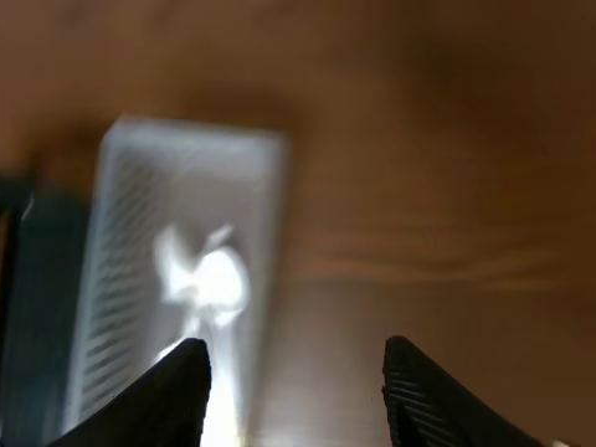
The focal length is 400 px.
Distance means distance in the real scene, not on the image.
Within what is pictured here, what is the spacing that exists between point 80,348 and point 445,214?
32.0 centimetres

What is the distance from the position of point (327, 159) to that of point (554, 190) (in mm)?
205

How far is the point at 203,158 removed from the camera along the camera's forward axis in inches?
14.94

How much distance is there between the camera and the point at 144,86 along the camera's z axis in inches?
15.30

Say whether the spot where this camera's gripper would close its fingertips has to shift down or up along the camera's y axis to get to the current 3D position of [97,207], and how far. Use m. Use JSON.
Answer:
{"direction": "up", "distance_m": 0.046}

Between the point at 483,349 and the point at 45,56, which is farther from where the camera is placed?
the point at 45,56

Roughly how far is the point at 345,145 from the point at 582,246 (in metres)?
0.229

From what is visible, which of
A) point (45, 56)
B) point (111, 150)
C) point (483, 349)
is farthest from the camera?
point (45, 56)

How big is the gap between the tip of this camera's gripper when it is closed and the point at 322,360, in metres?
0.287

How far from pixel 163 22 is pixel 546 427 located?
0.515 meters

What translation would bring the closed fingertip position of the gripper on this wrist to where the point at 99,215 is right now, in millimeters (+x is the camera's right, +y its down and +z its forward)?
(-147, -40, 203)

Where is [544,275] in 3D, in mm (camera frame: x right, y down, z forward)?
(219, 46, 360)

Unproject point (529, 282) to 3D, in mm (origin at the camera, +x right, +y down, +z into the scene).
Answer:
(206, 53, 361)

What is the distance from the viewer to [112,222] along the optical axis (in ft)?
1.030

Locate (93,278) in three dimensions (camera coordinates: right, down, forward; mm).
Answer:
(-154, 42, 299)

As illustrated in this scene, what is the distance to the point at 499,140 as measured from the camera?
368 millimetres

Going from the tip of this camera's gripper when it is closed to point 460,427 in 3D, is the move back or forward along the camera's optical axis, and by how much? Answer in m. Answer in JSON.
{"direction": "back", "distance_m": 0.038}

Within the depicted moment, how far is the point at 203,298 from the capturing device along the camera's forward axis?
1.227 ft

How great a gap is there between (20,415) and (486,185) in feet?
1.582

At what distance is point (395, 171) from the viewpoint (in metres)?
0.372

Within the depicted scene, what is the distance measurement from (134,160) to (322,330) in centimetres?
22.0

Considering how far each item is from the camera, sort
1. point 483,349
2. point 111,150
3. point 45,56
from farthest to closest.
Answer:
1. point 45,56
2. point 483,349
3. point 111,150

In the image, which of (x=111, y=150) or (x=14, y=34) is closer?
(x=111, y=150)

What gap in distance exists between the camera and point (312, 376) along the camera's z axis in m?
0.366

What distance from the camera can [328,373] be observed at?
36.6 centimetres

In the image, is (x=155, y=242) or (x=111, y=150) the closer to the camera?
(x=111, y=150)

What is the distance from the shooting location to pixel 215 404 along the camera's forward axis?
36.9cm
